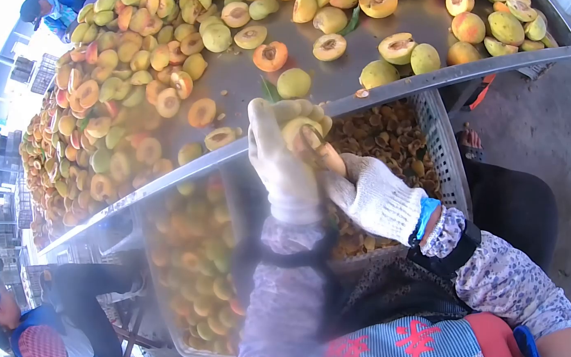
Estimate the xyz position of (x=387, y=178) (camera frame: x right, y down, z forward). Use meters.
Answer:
(0.105, 0.000, 0.245)

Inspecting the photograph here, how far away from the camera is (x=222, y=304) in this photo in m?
0.558

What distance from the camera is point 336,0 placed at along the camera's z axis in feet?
1.063

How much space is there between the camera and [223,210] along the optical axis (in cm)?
55.9

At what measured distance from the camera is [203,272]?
1.883 ft

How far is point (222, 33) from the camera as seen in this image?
1.329ft

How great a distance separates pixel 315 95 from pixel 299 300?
0.284 m

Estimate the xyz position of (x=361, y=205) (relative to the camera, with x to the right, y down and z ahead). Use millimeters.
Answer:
(75, 26, 240)

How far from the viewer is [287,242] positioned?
0.254 meters

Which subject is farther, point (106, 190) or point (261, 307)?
point (106, 190)

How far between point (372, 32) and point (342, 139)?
31.6 cm

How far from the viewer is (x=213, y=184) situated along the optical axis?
571mm

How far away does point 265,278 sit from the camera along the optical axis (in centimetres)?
26.9

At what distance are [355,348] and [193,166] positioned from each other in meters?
0.331

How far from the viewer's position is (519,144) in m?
0.482

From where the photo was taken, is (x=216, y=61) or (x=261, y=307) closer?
(x=261, y=307)

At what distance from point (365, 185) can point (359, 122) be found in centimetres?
43.3

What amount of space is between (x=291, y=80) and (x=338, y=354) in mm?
361

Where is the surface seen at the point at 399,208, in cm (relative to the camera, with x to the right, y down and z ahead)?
(10.9, 2.9, 22.2)

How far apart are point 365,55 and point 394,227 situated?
285 mm
